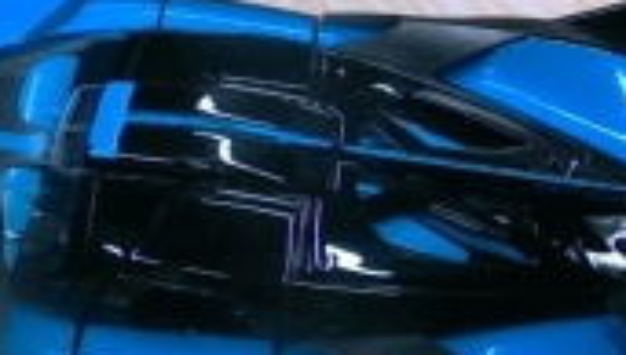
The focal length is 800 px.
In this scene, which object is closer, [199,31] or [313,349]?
[313,349]

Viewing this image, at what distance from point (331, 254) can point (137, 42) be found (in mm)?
44

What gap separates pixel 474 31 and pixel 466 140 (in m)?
0.02

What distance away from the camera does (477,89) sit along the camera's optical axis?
4.51 inches

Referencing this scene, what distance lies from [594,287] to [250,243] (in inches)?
1.69

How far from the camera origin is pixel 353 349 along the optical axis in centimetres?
9.7

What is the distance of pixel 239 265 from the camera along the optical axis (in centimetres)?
9.6

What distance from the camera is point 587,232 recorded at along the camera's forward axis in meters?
0.10

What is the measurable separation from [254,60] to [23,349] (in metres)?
0.05

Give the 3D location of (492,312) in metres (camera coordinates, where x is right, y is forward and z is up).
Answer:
(0.021, 0.099, -0.016)

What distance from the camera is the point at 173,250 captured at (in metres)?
0.10

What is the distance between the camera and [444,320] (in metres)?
0.10

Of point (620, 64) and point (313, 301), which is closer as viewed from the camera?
point (313, 301)

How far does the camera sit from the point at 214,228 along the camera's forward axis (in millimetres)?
96

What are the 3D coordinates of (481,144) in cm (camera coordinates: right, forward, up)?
(2.2, 10.7, 0.4)

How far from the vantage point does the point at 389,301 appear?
98mm

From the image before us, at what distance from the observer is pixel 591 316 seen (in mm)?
101

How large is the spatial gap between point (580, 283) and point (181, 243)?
4.9 cm

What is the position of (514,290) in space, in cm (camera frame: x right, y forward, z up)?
(2.4, 10.0, -1.4)
